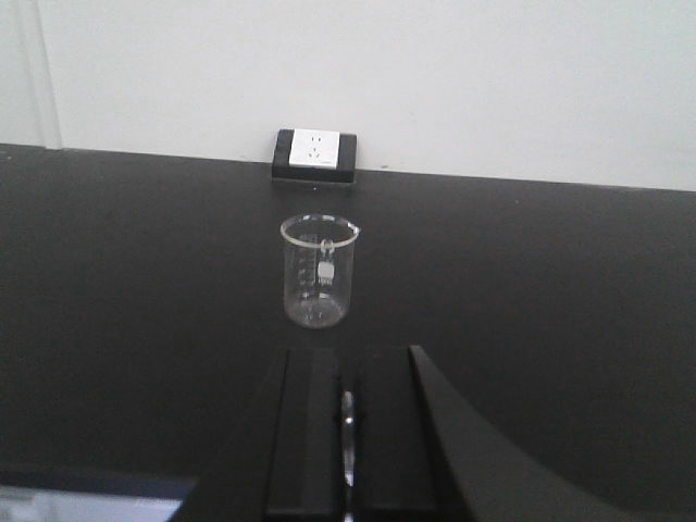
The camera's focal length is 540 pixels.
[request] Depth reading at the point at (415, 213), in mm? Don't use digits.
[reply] eight hundred twenty-seven millimetres
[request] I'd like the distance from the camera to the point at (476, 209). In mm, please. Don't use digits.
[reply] eight hundred fifty-five millimetres
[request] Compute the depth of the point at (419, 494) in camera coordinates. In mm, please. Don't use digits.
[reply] seventy-nine millimetres
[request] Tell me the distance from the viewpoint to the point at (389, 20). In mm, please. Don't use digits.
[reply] nine hundred five millimetres
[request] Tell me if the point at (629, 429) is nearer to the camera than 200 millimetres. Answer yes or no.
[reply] no
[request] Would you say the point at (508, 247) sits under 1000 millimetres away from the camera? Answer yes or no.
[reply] yes
